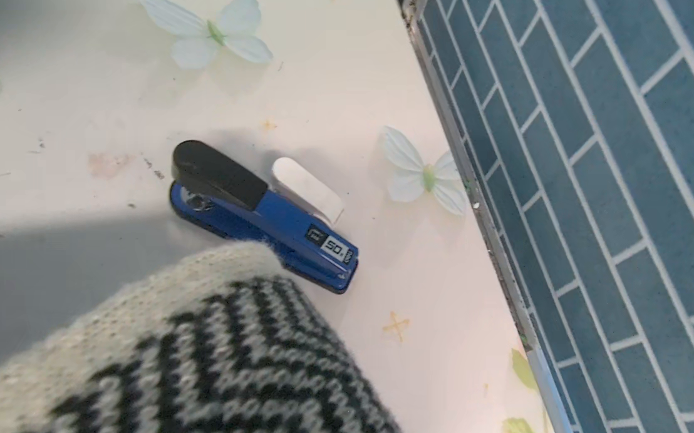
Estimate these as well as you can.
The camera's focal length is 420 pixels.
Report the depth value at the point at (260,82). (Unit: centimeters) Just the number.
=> 45.0
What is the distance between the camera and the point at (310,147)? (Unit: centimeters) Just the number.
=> 42.9
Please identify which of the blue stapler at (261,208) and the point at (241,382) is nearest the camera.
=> point at (241,382)
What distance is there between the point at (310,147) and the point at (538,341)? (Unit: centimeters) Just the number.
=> 30.6
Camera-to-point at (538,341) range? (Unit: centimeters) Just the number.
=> 42.7
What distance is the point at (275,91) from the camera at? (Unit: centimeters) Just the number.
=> 45.0
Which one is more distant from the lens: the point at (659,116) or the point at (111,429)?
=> point at (659,116)
